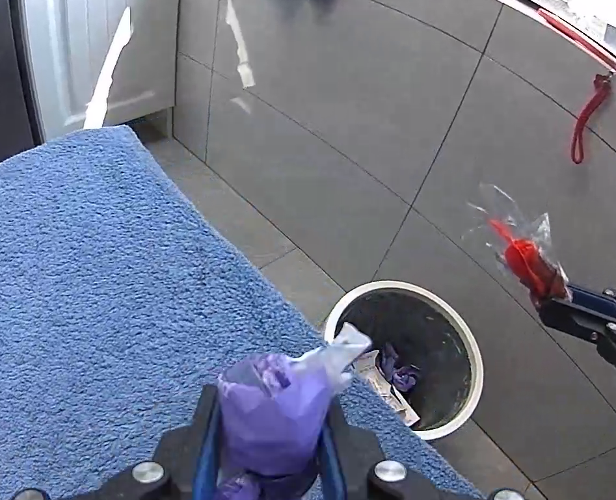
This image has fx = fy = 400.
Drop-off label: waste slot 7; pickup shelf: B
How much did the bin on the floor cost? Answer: I can't tell its price from the photo.
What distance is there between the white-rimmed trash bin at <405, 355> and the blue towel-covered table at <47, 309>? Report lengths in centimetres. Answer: Around 57.7cm
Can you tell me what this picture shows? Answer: A gripper holds a crumpled purple wrapper over a blue fabric surface, with a round bin on the floor and another gripper holding something red in clear plastic.
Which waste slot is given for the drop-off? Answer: Waste slot 7
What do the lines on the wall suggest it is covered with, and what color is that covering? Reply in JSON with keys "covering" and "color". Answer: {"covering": "large tiles", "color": "grey"}
